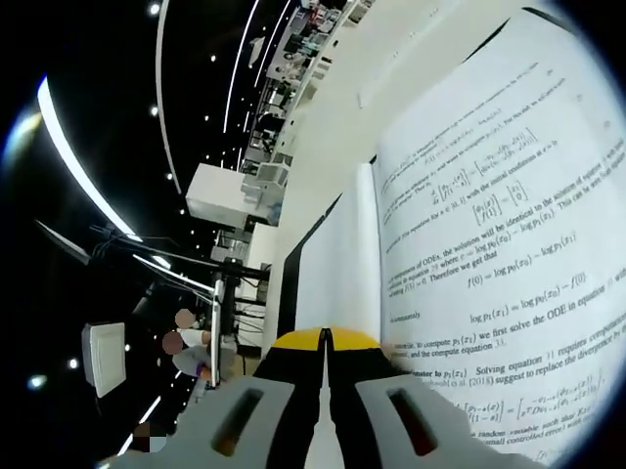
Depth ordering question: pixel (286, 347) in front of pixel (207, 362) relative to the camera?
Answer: Yes
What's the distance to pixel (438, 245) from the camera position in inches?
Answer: The range from the camera to pixel (438, 245) is 2.9 in.
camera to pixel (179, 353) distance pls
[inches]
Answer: From the viewpoint of this photo, pixel (179, 353) is 45.4 in away.
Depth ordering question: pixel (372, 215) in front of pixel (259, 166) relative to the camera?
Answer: Yes
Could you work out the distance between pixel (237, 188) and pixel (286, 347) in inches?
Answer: A straight line from pixel (237, 188) to pixel (286, 347) would be 179.2 in long.
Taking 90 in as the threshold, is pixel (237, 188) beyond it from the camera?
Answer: Yes
